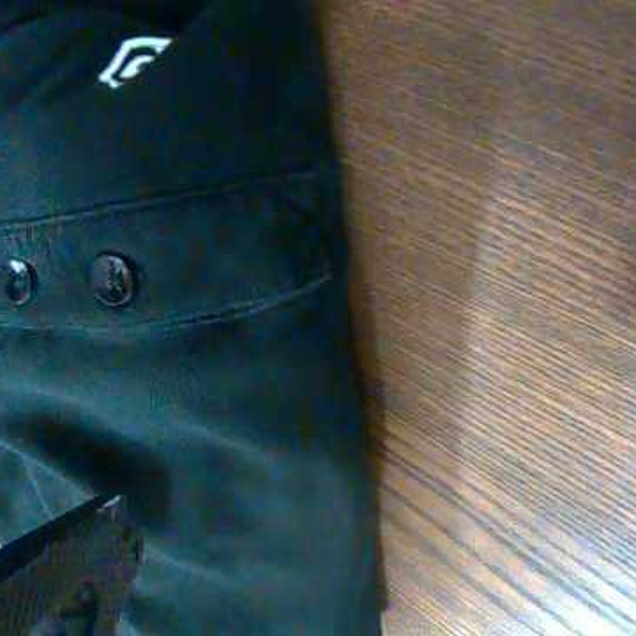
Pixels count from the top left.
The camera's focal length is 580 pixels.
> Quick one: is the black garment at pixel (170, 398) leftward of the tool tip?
Yep.
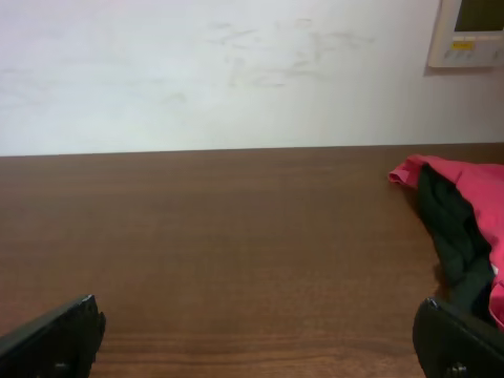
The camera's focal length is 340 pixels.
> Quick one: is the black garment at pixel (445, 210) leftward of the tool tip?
Nope.
